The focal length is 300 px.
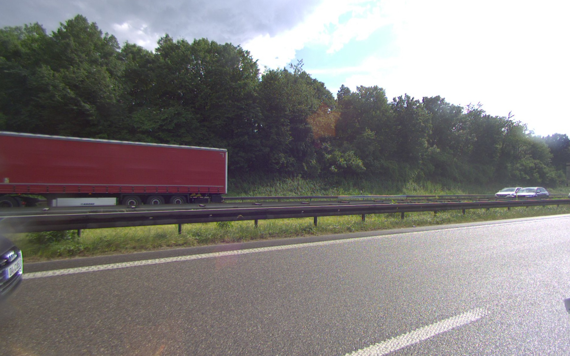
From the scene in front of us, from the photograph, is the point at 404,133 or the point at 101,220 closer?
the point at 101,220

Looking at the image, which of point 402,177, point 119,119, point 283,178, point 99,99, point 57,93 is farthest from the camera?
point 402,177

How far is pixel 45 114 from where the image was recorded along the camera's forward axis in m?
27.5

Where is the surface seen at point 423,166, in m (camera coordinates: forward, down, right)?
(53.48, -2.09, 24.82)

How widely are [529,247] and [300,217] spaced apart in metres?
6.36

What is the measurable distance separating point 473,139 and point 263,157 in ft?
170

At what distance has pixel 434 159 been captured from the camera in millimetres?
56472

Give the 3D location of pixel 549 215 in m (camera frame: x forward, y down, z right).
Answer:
(13.54, 1.64, 12.12)

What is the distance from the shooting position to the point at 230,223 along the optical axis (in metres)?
8.14

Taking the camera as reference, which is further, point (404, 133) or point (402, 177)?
point (404, 133)

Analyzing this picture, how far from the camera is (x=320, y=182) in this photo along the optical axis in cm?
4014

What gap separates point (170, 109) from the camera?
32.2m

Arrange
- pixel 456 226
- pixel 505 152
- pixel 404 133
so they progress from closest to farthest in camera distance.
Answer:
pixel 456 226, pixel 404 133, pixel 505 152

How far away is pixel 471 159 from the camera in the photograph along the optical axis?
215 ft

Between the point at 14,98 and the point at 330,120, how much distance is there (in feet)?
121

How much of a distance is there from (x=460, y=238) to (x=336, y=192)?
31769 mm

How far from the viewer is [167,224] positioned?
8.06 meters

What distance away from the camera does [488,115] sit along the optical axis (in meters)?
65.8

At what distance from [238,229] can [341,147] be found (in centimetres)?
4082

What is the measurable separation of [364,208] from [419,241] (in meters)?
2.72

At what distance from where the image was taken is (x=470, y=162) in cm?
6241

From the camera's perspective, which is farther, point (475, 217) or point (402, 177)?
point (402, 177)

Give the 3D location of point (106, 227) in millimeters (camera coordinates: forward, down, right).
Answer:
(7556, 1202, -4475)
